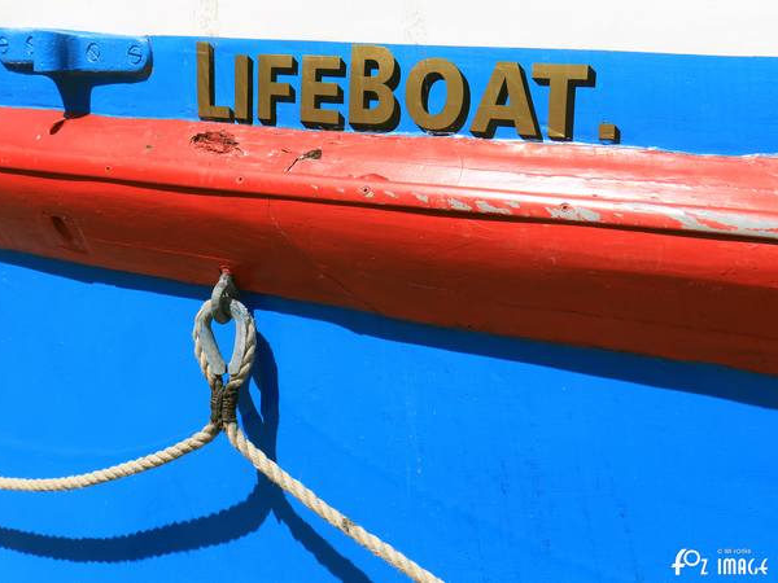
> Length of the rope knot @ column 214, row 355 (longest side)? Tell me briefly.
My estimate is 0.5 ft.
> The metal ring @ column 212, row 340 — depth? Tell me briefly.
Roughly 4.9 ft.
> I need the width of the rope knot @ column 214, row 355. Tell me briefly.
Looks like 0.2 ft.
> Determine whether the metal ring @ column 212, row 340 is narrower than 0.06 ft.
no
